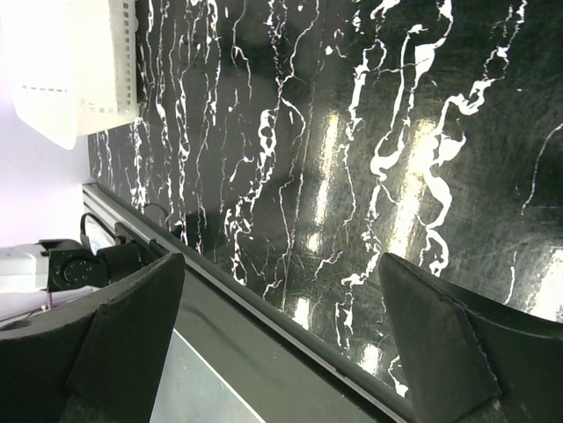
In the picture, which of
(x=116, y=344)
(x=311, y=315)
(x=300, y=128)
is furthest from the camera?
(x=311, y=315)

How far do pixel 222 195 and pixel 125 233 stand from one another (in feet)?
1.014

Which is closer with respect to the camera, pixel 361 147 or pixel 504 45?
pixel 504 45

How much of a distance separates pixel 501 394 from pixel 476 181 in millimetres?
177

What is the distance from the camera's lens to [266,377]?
404 mm

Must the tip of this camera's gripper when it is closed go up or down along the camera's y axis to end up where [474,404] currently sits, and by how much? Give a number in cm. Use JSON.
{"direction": "down", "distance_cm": 2.3}

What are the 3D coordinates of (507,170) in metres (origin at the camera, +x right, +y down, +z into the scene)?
(0.132, -0.027, 0.203)

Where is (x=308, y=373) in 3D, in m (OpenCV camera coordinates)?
(0.024, 0.163, 0.355)

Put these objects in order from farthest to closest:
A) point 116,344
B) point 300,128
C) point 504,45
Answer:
point 300,128
point 504,45
point 116,344

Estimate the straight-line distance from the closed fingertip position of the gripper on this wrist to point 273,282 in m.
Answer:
0.229

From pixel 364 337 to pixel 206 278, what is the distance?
0.249 metres

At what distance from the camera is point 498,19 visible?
0.194 m

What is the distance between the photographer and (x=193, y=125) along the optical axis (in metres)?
0.426

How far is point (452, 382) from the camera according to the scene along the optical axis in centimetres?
8.6

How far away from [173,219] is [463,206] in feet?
1.304

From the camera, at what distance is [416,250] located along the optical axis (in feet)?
0.824

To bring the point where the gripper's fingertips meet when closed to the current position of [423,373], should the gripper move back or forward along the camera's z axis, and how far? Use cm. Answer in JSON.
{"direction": "back", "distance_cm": 4.5}

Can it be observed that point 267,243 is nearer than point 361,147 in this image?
No

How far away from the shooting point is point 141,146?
54.0 centimetres

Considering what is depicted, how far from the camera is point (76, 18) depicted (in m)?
0.401

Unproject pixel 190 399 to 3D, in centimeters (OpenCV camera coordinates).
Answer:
(-15.8, 30.7, 57.1)

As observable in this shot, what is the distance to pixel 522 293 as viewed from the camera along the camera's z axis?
208 mm

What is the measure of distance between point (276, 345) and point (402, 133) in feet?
0.863

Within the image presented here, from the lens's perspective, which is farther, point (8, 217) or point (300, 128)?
point (8, 217)

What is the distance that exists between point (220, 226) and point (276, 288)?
10.9 cm

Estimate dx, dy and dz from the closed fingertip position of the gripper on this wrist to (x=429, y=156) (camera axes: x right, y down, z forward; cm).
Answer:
(10.0, -5.9, 8.4)

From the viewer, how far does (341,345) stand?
12.48 inches
